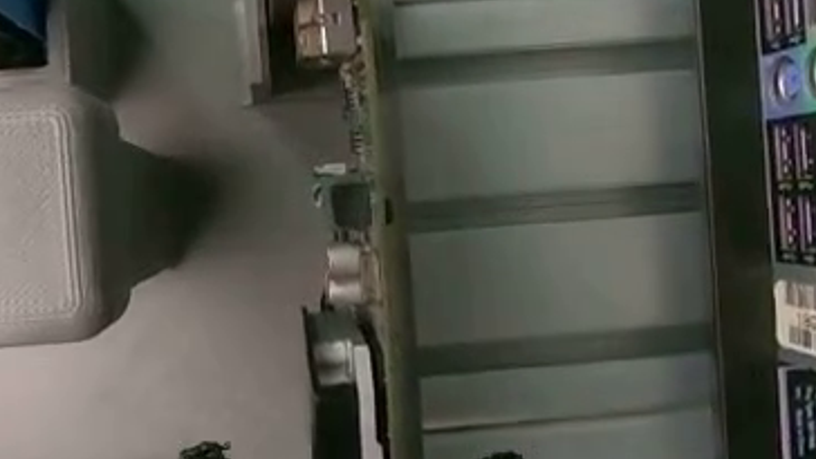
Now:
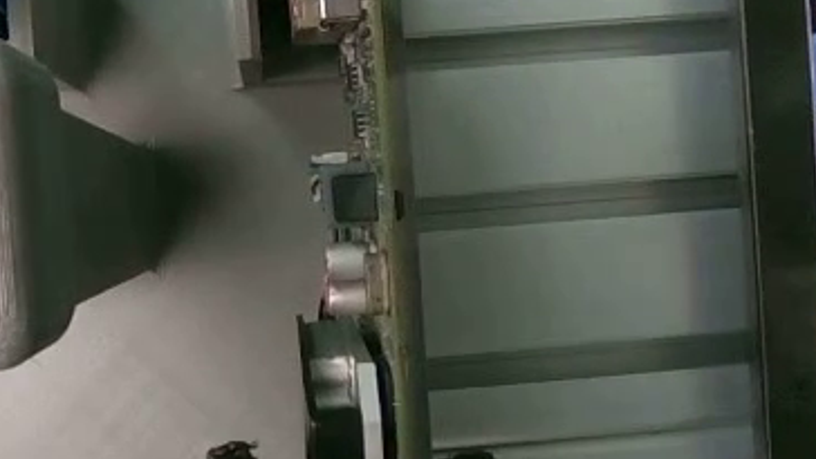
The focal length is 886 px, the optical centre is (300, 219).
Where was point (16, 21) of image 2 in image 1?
[55, 47]
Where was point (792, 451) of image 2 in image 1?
[745, 430]
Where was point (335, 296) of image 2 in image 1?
[334, 289]
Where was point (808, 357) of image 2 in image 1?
[759, 345]
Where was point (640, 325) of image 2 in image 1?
[610, 317]
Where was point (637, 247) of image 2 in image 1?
[608, 247]
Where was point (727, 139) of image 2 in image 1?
[688, 150]
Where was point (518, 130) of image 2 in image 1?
[500, 142]
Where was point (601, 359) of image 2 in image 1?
[575, 348]
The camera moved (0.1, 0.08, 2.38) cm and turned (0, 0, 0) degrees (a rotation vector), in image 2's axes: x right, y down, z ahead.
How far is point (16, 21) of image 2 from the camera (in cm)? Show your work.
Match in image 1: (55, 47)
Lens distortion: small
With the camera's turn undone = (55, 47) rotated by (0, 0, 0) degrees = (55, 47)
Parallax in x = 55 − 16 = 39 px
Pixels from centre = 55 − 300 = -245 px
Depth = (focal length × move right − pixels from centre × move ahead) / parallax = (886 × 0.1 − (-245) × 2.38) / 39 = (88.6 − (-583.1)) / 39 = 671.7 / 39 = 17.2 cm
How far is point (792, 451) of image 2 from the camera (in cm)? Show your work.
Match in image 1: (745, 430)
Lens distortion: small
With the camera's turn undone = (745, 430) rotated by (0, 0, 0) degrees = (745, 430)
Parallax in x = 745 − 792 = -47 px
Pixels from centre = 745 − 300 = 445 px
Depth = (focal length × move right − pixels from centre × move ahead) / parallax = (886 × 0.1 − 445 × 2.38) / (-47) = (88.6 − 1059.1) / (-47) = -970.5 / (-47) = 20.6 cm
